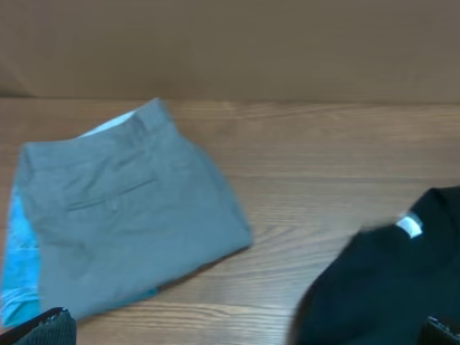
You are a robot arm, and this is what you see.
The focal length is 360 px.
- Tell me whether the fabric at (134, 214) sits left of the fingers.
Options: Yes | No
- Yes
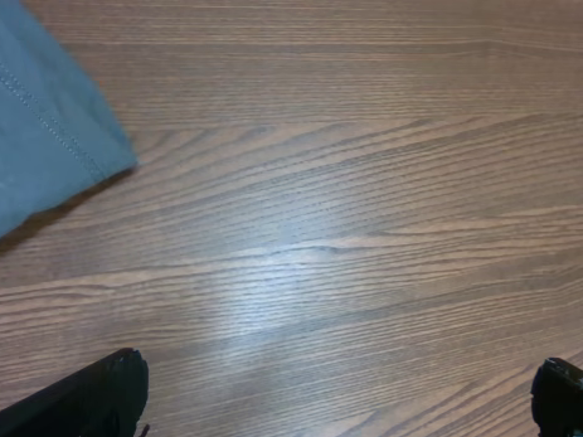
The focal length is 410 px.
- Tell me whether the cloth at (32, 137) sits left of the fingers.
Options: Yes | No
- Yes
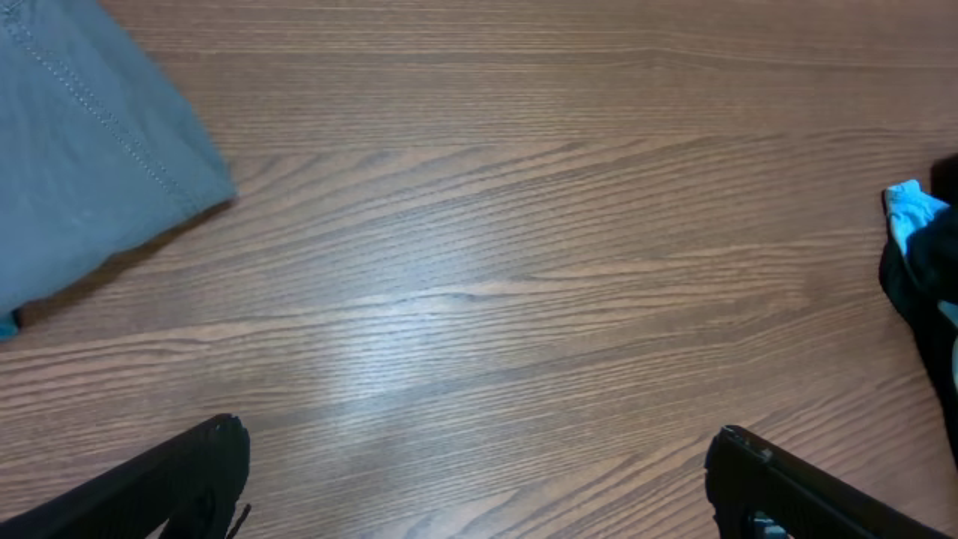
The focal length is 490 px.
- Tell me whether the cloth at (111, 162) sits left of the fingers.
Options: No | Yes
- Yes
